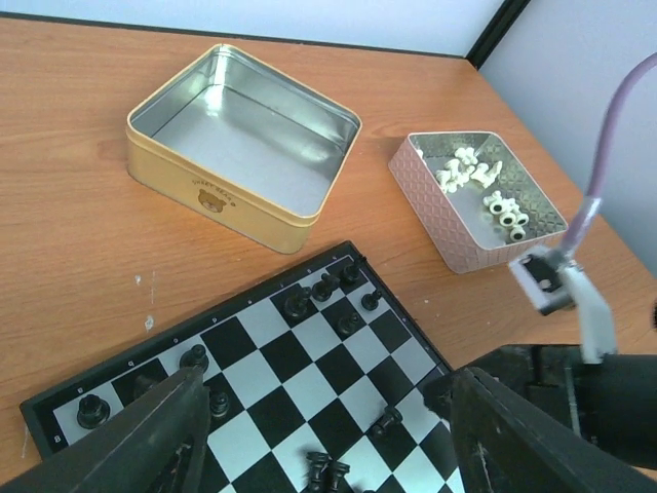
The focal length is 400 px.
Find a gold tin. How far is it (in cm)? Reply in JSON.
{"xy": [233, 139], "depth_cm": 43.9}
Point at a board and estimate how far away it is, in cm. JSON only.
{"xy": [306, 387], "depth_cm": 29.9}
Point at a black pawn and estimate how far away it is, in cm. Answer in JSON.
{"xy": [371, 300], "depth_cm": 35.8}
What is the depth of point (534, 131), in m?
0.781
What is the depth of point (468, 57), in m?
0.848
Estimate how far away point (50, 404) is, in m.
0.238
